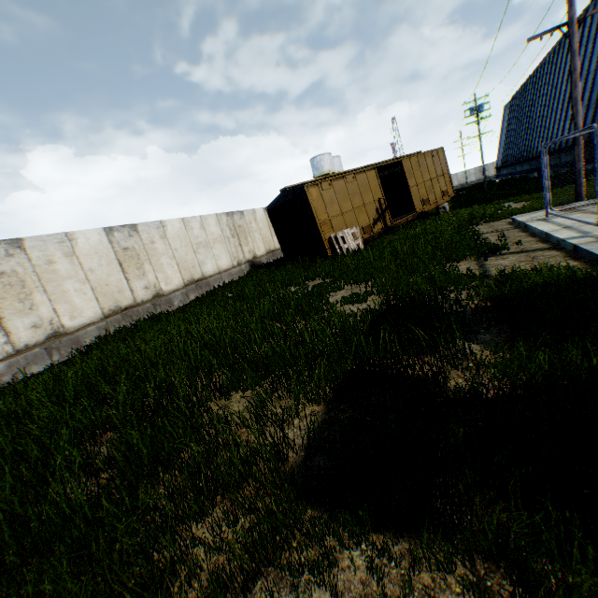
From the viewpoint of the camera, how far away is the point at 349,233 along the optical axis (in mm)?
13516

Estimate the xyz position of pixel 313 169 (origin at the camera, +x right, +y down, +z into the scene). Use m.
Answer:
(2.62, -23.43, 54.12)

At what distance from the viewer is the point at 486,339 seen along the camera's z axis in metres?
3.89

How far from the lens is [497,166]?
51719 millimetres

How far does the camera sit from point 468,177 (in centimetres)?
6981

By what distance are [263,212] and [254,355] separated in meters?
16.4

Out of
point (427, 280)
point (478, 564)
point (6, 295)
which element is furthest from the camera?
point (6, 295)

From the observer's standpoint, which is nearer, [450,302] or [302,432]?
[302,432]

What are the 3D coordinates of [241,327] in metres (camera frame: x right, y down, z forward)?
(-1.23, 0.61, 6.41)

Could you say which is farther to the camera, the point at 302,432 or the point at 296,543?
the point at 302,432

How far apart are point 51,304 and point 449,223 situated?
14457mm

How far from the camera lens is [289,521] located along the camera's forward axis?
6.63 ft

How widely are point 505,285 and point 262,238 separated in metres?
16.0

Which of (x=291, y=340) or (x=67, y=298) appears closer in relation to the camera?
(x=291, y=340)

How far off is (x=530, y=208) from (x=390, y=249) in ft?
22.6

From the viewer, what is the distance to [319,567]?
1.73 metres

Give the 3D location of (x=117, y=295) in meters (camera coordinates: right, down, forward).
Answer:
(-6.37, -0.11, 10.48)

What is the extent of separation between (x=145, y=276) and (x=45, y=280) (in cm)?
321

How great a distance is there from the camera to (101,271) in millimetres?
10117

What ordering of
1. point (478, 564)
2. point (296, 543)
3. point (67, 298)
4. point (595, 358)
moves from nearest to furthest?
point (478, 564) < point (296, 543) < point (595, 358) < point (67, 298)

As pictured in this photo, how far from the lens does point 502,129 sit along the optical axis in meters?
50.4

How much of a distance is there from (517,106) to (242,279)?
49704 mm

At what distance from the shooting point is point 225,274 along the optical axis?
15.6 m
